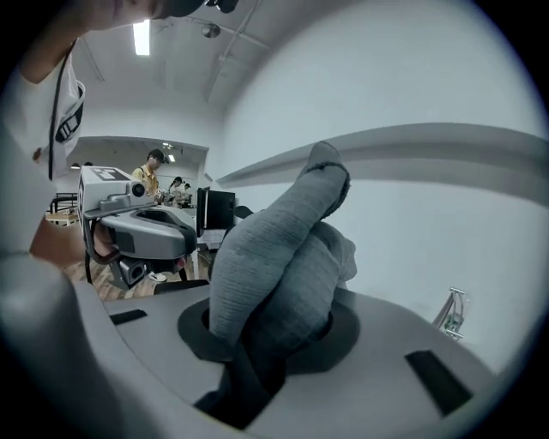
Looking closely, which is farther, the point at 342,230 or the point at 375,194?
the point at 342,230

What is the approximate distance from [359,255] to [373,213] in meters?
0.208

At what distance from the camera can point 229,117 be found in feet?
6.078

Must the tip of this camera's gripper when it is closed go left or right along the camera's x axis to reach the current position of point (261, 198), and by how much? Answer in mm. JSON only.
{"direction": "left", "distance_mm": 101}

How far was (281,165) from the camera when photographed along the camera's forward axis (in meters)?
1.005

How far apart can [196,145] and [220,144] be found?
1.637 feet

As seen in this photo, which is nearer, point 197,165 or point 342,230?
point 342,230

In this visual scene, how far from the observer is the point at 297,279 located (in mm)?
64

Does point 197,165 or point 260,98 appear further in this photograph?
point 197,165

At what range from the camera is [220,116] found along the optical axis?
2239 mm

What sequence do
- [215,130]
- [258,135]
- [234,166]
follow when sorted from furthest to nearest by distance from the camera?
[215,130]
[234,166]
[258,135]

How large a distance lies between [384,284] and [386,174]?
48.1 cm

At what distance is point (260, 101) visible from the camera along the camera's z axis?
1.021m

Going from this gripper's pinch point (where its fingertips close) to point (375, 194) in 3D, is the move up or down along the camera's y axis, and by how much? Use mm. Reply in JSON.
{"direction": "up", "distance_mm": 148}

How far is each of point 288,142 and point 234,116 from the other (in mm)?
1555

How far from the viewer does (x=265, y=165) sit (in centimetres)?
110.5

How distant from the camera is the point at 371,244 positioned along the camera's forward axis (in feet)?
1.628

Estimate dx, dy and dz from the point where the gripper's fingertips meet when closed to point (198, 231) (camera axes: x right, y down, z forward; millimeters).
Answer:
(-701, 105, 1040)

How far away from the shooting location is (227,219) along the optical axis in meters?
1.674

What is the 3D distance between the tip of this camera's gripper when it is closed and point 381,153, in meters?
0.685

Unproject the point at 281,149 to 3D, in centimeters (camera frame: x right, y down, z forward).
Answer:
(6.0, -41.6, 76.4)

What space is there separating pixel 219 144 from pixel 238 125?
1066mm

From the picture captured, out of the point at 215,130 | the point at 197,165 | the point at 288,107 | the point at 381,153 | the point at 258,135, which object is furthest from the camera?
the point at 197,165

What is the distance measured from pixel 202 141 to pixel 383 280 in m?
3.102

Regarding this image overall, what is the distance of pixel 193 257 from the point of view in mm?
1480

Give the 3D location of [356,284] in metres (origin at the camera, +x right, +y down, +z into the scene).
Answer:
(0.418, 0.342, 0.533)

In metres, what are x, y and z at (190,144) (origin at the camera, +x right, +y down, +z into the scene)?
(-1.568, -1.372, 2.078)
